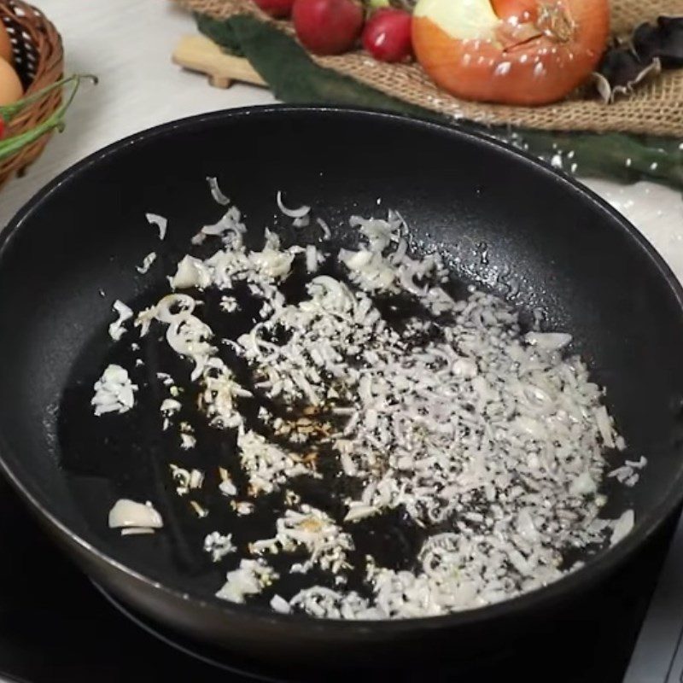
> Please tell me the depth of the chopped onion located at (134, 516) as seen from the camera. (Unit: inches)
22.6
> Please estimate how far the chopped onion located at (134, 516) lies from the wooden cutting board located at (214, 62). (Unit: inches)
11.4
> How much distance separates the camera from the spot at (96, 341) in inches?
25.0
> Is the wooden cutting board more distant from the camera than 50 in? (Y/N)
N
